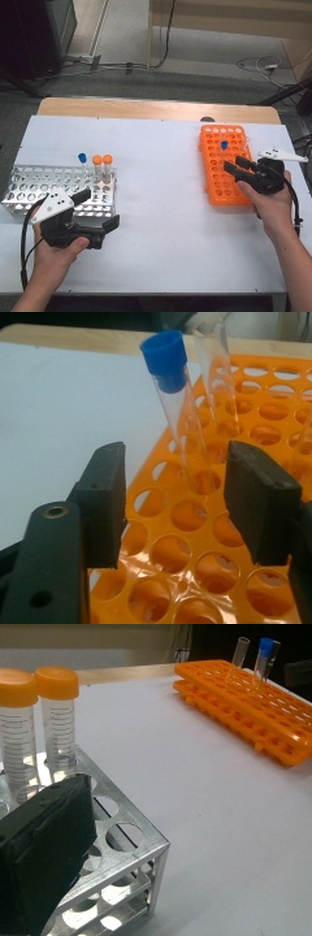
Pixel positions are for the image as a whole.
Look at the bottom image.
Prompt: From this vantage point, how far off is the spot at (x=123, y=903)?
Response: 15.5 cm

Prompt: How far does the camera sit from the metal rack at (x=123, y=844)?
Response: 14.6 cm

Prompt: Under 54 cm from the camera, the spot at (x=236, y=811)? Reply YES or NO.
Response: YES

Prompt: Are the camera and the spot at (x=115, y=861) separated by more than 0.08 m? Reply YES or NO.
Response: YES

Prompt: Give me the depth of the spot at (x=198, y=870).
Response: 22.2 cm

